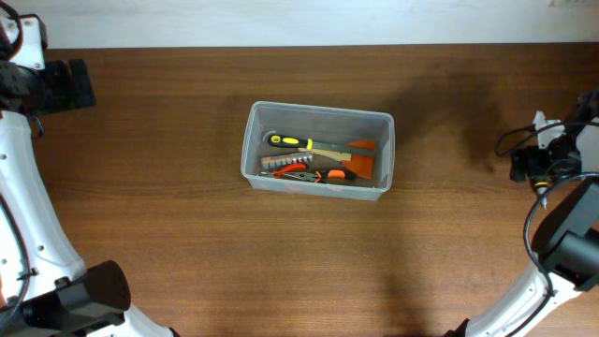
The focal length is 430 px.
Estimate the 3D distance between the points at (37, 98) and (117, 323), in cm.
29.1
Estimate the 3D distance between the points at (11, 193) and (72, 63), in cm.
26.5
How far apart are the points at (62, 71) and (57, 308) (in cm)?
31.0
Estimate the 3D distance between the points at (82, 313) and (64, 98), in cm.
30.1
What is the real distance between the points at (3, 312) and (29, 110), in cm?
25.1
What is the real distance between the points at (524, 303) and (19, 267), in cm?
61.9
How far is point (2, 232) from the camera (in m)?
0.402
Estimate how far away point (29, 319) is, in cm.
44.1
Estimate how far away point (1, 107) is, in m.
0.403
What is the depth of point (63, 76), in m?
0.577
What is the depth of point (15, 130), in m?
0.417
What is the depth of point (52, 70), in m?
0.573
